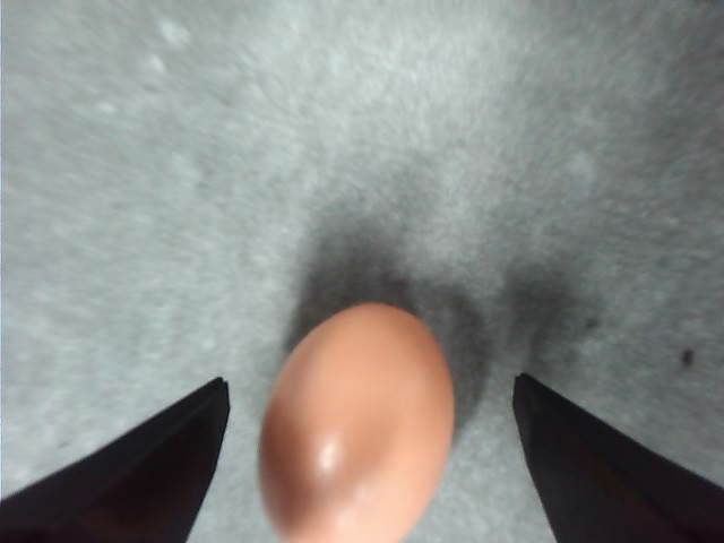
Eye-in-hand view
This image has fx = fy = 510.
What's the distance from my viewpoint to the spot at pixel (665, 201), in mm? 131 mm
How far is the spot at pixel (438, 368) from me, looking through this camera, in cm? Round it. 11 cm
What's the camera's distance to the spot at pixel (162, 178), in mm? 154 mm
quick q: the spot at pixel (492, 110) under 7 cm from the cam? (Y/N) N
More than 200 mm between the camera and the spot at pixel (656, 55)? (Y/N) N
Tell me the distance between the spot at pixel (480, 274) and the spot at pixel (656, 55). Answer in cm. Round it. 7 cm
